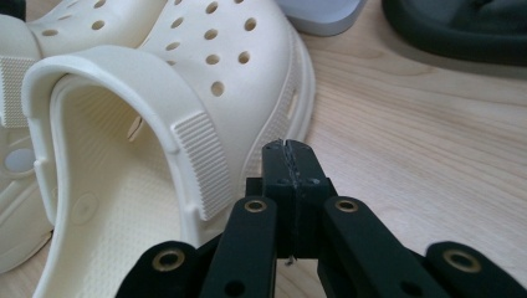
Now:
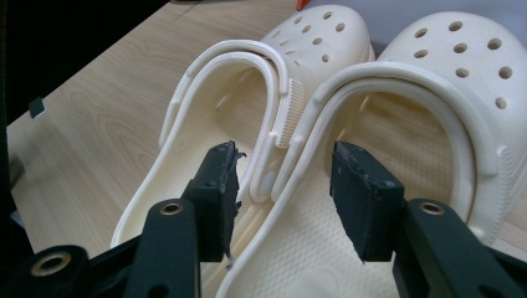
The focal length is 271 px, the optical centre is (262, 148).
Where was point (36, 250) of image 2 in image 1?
out of view
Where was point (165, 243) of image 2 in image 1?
on the gripper
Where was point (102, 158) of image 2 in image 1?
out of view
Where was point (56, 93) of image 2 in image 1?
out of view
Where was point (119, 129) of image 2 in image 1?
out of view
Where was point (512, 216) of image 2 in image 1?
hidden
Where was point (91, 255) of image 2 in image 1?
out of view
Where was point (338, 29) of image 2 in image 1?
out of view
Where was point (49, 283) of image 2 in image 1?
on the gripper
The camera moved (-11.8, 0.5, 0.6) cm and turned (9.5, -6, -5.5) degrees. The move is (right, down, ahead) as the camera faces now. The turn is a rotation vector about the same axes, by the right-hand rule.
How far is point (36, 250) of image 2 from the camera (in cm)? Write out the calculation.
Match in image 1: out of view, so can't triangulate
Depth by eye ≈ 24.6 cm
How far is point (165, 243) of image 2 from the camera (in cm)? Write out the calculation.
Match in image 1: it moves with the camera, so can't triangulate
Depth by eye ≈ 5.8 cm
